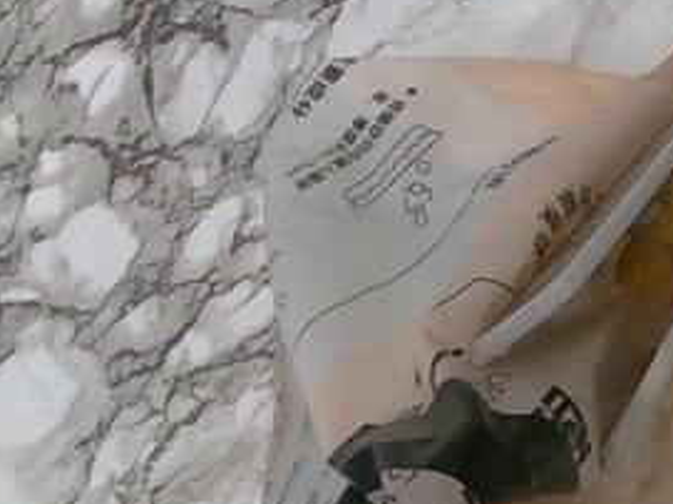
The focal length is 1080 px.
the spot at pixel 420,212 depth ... 7 inches
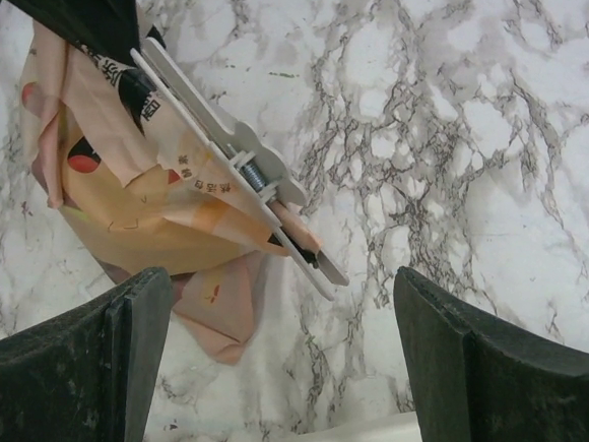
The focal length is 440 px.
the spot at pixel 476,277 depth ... 13 inches
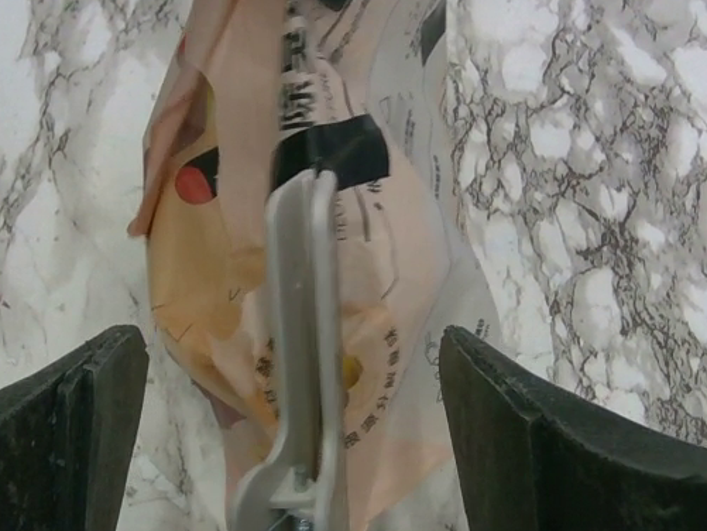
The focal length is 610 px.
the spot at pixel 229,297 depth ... 8 inches
